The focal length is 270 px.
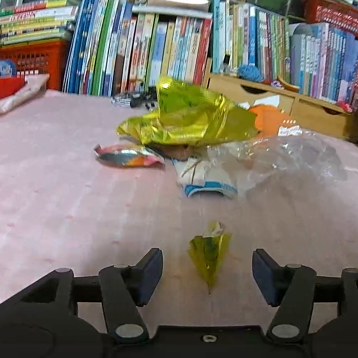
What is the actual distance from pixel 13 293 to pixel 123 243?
0.287 feet

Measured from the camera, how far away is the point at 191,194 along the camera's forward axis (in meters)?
0.254

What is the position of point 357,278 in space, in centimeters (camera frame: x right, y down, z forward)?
(6.4, 3.6, 7.5)

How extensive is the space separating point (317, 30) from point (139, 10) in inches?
18.78

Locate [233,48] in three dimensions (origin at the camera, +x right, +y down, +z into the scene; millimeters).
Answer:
(136, -352, 645)

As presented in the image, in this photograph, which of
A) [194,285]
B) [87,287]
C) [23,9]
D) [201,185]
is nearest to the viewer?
[87,287]

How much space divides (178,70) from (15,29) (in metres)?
0.471

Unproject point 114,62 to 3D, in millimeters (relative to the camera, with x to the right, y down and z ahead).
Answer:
(-171, -298, 631)

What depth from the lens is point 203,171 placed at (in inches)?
10.19

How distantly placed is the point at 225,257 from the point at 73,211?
0.127 m

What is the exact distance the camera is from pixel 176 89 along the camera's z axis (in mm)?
237

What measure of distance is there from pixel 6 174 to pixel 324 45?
2.515 feet

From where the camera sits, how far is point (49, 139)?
13.07 inches

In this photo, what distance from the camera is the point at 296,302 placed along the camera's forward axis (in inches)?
2.64

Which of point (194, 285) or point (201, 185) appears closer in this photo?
point (194, 285)

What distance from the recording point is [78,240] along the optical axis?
0.180m

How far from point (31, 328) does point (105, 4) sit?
2.290 ft

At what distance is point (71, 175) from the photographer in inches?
10.03

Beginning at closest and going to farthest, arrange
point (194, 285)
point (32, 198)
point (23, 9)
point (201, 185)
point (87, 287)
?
point (87, 287)
point (194, 285)
point (32, 198)
point (201, 185)
point (23, 9)

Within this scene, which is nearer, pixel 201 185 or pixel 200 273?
pixel 200 273

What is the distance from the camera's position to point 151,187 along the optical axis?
10.12 inches

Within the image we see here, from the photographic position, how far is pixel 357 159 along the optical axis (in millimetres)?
487
